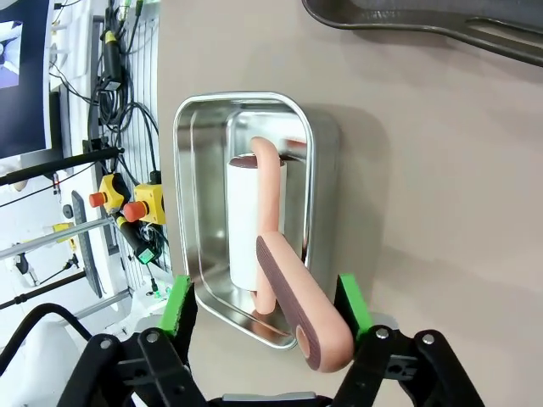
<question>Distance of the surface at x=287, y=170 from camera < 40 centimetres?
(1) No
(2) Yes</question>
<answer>(2)</answer>
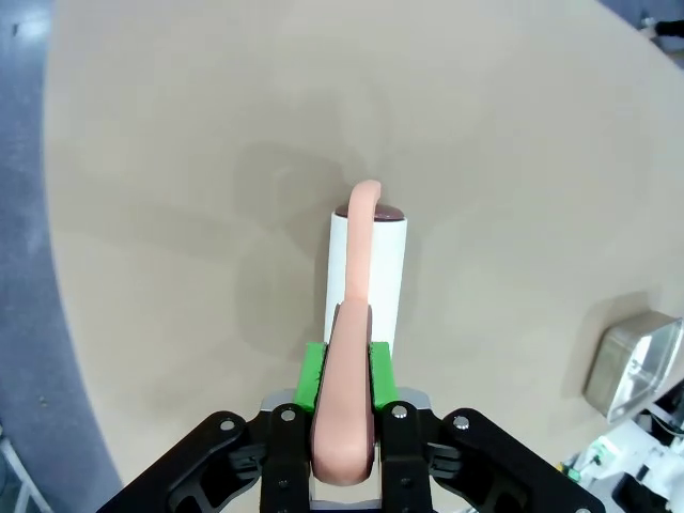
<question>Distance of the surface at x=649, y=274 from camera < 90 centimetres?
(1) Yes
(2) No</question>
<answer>(1)</answer>
